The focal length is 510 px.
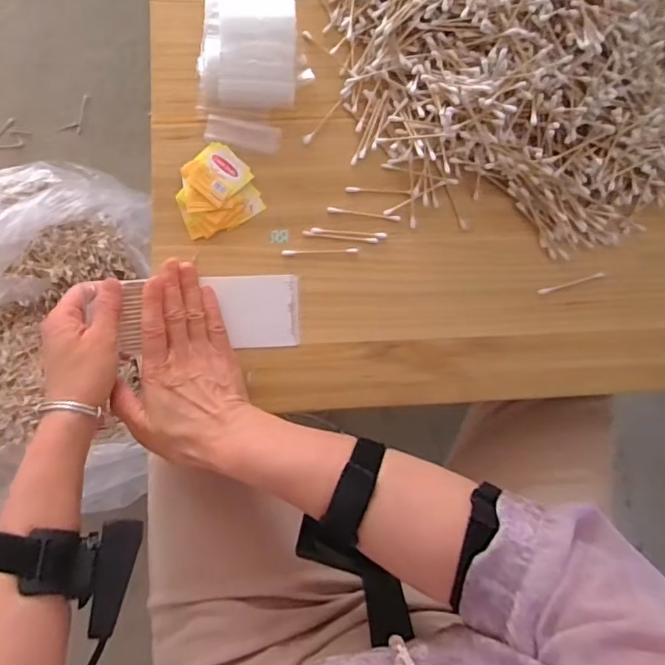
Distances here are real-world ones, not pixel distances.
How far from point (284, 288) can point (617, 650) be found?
293 mm

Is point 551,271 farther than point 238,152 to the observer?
Yes

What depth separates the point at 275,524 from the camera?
1.445ft

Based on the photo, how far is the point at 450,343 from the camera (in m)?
0.485

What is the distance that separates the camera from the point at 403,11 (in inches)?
16.55

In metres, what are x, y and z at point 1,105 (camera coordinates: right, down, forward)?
(-0.572, -0.392, 0.763)

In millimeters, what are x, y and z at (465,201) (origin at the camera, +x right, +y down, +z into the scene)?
(117, -123, 469)

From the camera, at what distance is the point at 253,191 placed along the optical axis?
430 mm

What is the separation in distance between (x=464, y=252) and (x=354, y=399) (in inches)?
6.42

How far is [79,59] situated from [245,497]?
2.612 ft

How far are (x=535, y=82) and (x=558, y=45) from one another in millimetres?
41

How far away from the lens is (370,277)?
1.499ft

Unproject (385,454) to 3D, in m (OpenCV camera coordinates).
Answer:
(0.032, 0.078, 0.378)

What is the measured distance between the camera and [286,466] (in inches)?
14.73

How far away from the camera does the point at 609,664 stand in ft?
0.896

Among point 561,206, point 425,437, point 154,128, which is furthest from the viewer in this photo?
point 425,437

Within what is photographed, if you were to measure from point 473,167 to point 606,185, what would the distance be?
113 millimetres

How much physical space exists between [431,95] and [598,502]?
1.295 feet

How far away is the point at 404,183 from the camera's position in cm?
45.4

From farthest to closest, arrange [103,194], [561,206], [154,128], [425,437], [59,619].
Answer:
[425,437], [103,194], [561,206], [154,128], [59,619]

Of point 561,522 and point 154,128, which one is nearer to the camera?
point 561,522

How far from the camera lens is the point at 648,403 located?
76.5cm

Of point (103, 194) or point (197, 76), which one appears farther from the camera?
point (103, 194)
